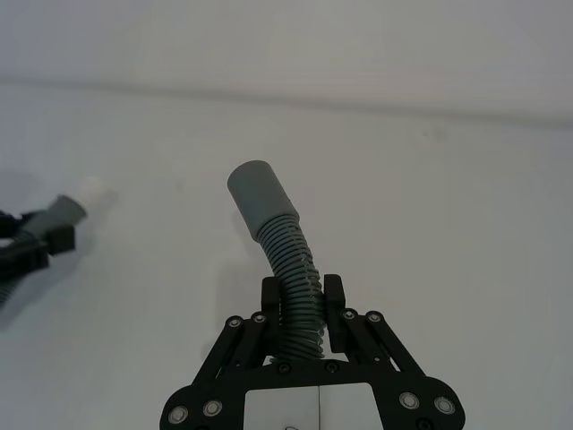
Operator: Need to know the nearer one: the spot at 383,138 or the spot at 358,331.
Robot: spot at 358,331
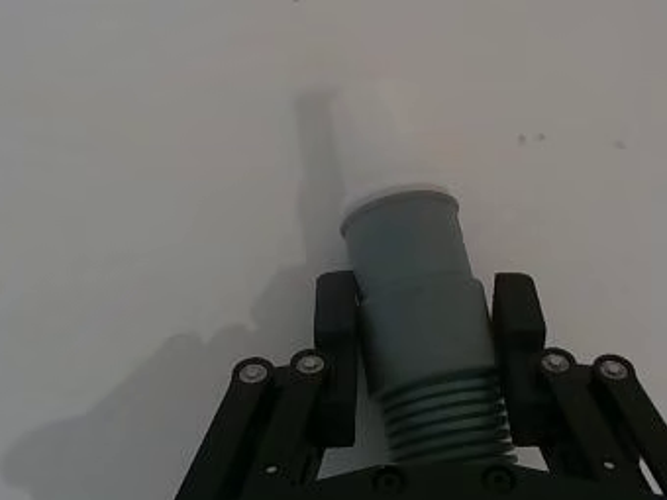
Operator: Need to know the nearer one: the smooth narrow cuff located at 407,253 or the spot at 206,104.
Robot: smooth narrow cuff located at 407,253
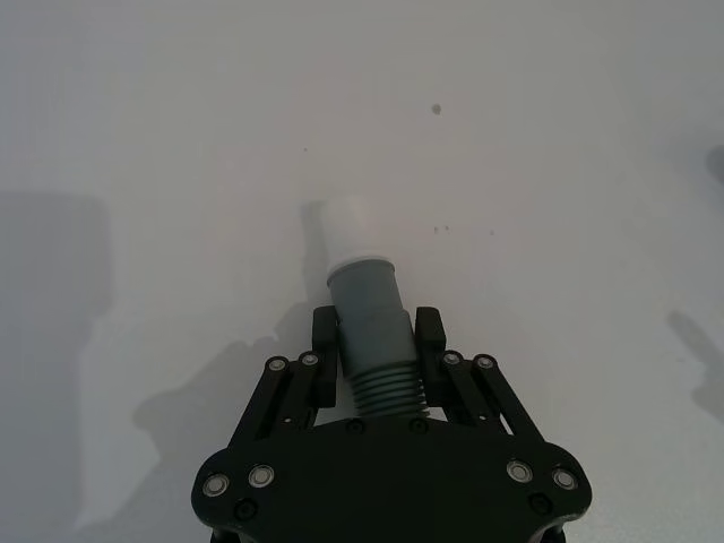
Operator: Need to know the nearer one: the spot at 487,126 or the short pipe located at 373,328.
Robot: short pipe located at 373,328
